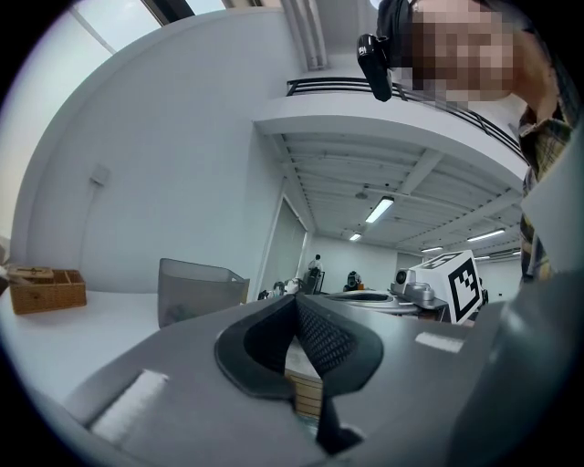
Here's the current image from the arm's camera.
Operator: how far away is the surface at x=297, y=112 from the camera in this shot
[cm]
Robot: 106.0 centimeters
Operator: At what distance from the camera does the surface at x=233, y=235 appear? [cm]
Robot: 130.5 centimeters
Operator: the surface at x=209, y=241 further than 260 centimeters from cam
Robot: no
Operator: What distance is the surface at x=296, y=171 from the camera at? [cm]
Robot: 231.0 centimeters
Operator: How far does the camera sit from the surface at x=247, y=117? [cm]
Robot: 108.5 centimeters
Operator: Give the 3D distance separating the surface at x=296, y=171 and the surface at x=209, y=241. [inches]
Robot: 73.1 inches
